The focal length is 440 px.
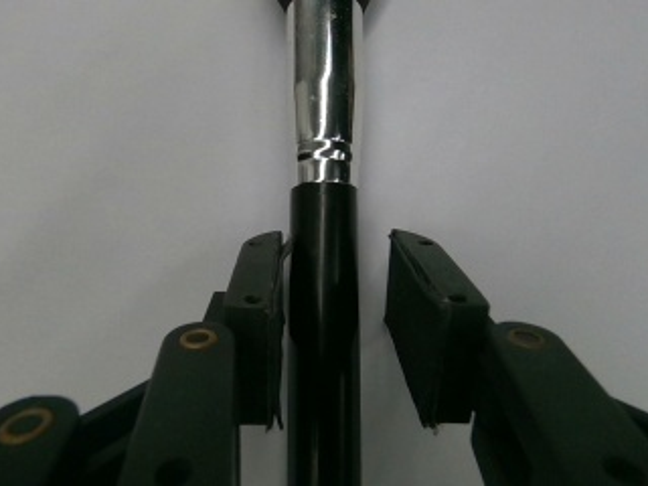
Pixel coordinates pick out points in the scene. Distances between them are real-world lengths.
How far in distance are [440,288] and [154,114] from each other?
94 millimetres

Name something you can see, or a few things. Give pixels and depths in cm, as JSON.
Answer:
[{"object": "black handle", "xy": [322, 304], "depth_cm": 8.7}]

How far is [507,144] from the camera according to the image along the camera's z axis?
12.1cm

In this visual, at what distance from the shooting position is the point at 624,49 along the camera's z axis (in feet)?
0.42

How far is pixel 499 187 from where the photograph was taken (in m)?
0.12

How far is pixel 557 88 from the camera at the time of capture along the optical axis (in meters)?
0.12

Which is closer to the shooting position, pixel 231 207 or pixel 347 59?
pixel 347 59

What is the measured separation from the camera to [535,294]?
0.11 meters

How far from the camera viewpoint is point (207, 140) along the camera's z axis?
121mm

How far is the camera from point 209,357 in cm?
6.4

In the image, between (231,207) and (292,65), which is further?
(231,207)

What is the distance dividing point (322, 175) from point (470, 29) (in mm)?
75

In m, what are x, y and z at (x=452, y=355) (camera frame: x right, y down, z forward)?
(0.020, 0.018, 0.071)

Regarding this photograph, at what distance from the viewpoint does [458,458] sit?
0.341ft

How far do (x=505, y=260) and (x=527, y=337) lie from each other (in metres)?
0.05

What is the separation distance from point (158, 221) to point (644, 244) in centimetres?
12.5

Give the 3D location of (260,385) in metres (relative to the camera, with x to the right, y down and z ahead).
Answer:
(-0.011, 0.023, 0.071)

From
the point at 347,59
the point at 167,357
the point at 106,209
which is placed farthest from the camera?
the point at 106,209
